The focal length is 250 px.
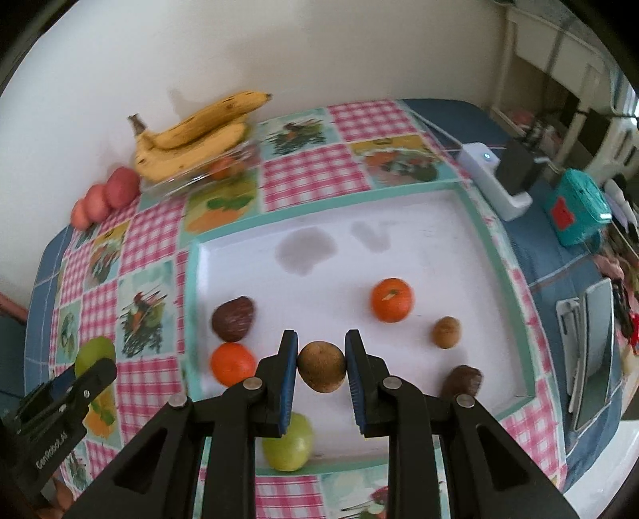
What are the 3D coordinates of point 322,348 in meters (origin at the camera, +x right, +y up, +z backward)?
(0.002, -0.033, -0.107)

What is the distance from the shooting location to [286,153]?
32.4 cm

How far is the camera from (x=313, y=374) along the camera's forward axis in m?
0.103

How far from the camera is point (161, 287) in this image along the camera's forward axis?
256mm

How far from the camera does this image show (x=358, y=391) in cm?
7.8

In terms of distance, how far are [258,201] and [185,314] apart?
0.156 m

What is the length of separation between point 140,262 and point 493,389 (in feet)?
1.436

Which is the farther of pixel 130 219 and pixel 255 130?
pixel 130 219

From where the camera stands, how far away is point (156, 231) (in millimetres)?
293

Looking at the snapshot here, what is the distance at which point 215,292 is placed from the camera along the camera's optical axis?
236mm

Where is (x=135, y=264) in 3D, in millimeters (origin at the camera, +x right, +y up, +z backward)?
(-257, 14, -276)

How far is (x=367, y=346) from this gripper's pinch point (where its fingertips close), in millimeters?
82

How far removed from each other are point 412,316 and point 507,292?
0.096 meters

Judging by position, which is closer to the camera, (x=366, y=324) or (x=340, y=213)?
(x=366, y=324)

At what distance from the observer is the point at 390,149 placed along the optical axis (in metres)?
0.297

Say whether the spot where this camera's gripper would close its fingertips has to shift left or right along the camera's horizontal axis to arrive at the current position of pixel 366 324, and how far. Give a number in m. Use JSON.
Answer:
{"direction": "right", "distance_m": 0.040}

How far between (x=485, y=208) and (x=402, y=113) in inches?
8.85

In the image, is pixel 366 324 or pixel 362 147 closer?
pixel 366 324

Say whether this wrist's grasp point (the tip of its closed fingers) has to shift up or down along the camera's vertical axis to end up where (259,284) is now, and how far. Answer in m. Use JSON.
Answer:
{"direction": "up", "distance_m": 0.027}

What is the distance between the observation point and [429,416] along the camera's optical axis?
5.7 cm

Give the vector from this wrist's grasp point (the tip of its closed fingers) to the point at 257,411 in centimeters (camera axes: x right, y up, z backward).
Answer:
(-2.0, -0.7, 6.2)

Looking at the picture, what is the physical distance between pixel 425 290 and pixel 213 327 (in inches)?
7.49

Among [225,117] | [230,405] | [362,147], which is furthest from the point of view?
[362,147]

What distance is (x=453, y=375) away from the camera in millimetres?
160

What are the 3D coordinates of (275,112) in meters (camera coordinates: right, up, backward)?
(-0.076, 0.289, -0.364)

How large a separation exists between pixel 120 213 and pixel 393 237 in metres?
0.478

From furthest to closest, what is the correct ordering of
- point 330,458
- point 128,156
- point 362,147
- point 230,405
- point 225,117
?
1. point 128,156
2. point 362,147
3. point 225,117
4. point 330,458
5. point 230,405
